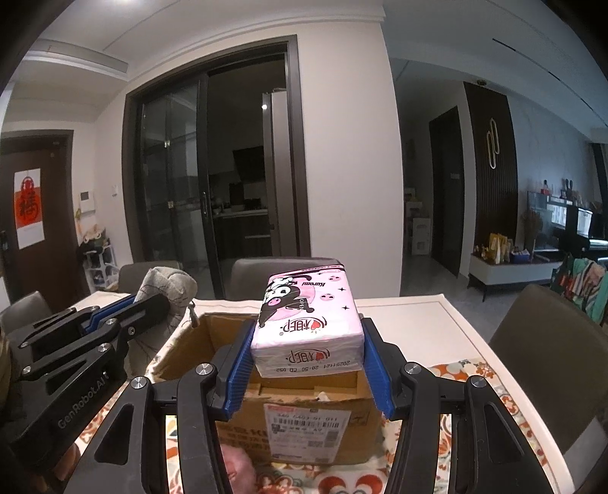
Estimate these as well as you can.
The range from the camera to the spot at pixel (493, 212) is 73.3 in.
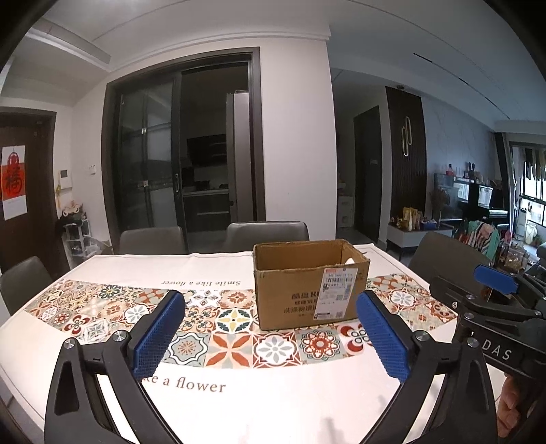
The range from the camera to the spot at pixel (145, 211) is 67.2 in.
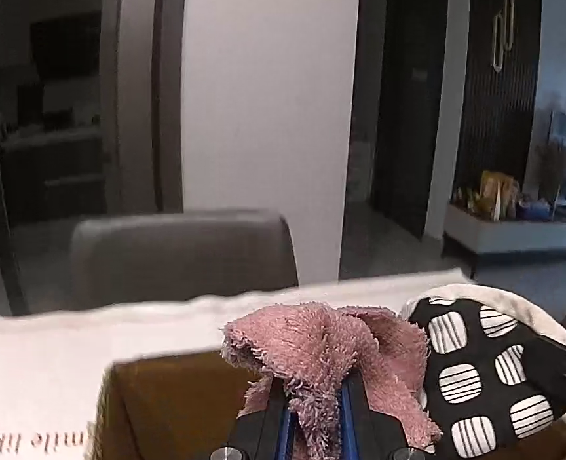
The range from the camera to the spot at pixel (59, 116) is 116.8 in.
